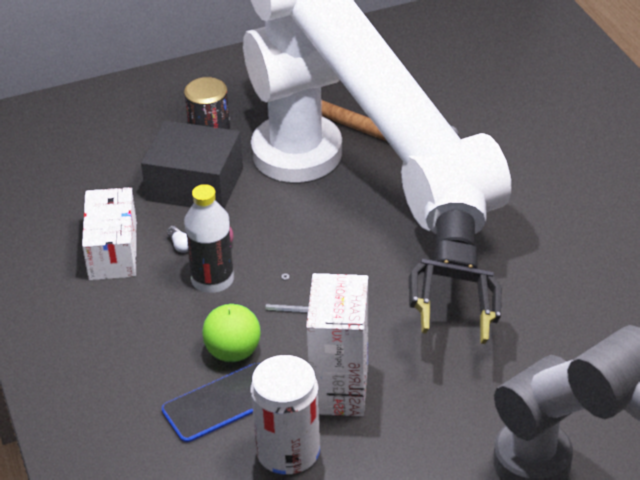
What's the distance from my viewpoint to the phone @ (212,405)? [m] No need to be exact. 1.9 metres
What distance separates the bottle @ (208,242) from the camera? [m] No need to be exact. 2.0 metres
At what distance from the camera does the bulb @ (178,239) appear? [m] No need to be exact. 2.1 metres
